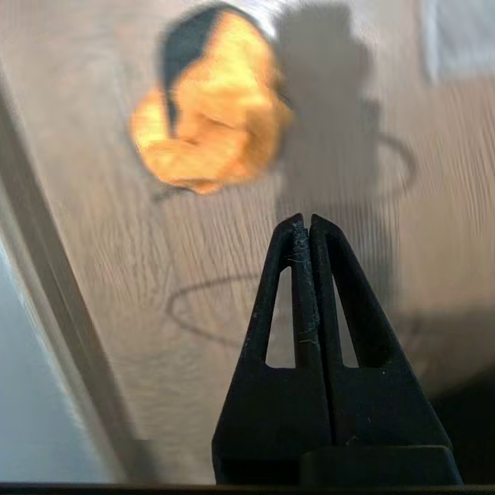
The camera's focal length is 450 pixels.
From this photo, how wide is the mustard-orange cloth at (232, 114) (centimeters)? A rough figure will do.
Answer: around 11 centimeters
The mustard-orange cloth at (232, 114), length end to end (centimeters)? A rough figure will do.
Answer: around 16 centimeters
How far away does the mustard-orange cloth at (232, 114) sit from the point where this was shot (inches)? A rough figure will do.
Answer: around 15 inches
